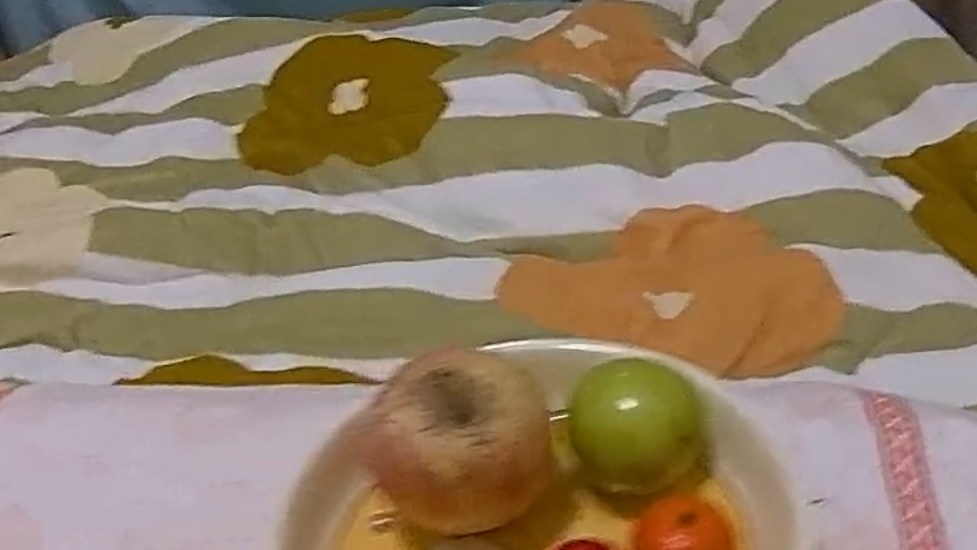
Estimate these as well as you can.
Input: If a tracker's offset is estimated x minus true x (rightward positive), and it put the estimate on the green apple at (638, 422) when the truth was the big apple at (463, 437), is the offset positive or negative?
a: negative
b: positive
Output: b
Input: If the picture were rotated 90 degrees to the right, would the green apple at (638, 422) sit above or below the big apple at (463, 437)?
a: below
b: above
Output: a
